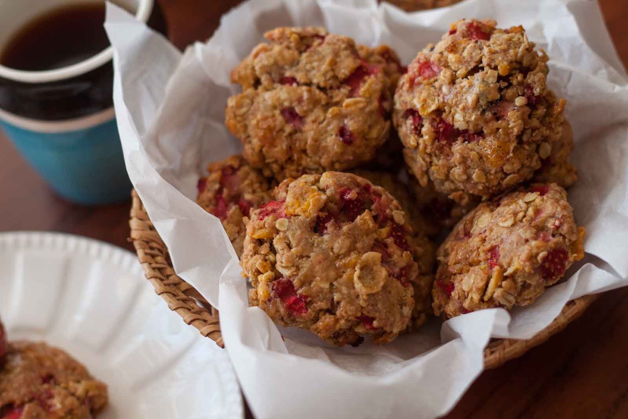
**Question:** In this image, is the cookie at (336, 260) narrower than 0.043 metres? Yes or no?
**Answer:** No

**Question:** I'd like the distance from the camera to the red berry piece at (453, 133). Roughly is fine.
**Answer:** 0.37 metres

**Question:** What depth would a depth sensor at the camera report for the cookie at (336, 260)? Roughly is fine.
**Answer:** 0.35 metres

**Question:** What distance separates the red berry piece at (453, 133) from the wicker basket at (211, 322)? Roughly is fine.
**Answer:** 0.11 metres

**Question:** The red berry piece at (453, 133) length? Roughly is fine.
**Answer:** 0.02 metres

